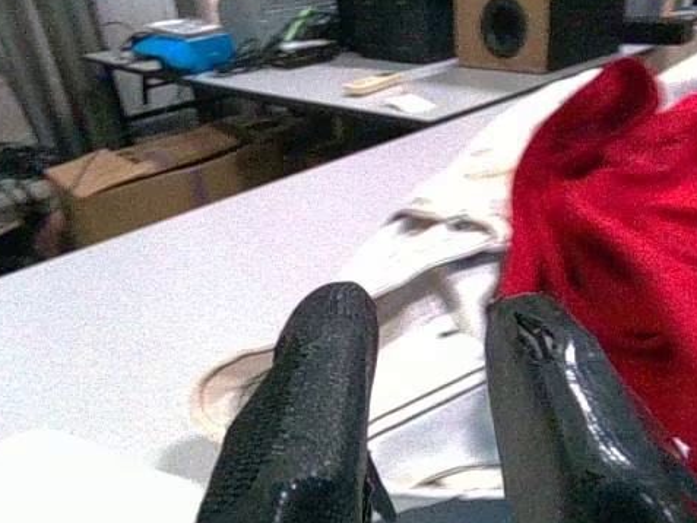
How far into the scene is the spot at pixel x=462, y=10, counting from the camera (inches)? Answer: 43.1 inches
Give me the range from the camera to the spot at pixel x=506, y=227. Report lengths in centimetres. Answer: 31.1 centimetres
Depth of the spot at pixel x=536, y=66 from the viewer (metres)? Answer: 1.022 metres
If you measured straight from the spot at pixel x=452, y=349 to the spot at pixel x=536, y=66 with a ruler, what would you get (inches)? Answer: 34.5 inches
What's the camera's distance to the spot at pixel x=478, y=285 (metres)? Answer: 0.302 metres
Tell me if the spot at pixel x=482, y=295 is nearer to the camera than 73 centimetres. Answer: Yes
